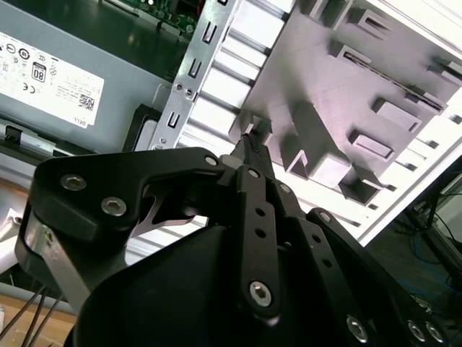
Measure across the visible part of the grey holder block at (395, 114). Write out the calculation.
Real size ≈ 6.3 cm
Edges: (374, 103), (418, 127)
Size in pixels = √((418 − 374)² + (127 − 103)²) = 50 px
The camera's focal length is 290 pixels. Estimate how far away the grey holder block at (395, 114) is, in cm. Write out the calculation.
Distance from the camera = focal length × real size / size in pixels = 290 × 6.3 / 50 = 36.5 cm
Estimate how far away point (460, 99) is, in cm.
34.5
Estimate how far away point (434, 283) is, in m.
1.731
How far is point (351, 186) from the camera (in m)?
0.407
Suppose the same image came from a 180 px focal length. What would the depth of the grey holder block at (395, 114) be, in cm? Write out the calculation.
Distance from the camera = focal length × real size / size in pixels = 180 × 6.3 / 50 = 22.7 cm
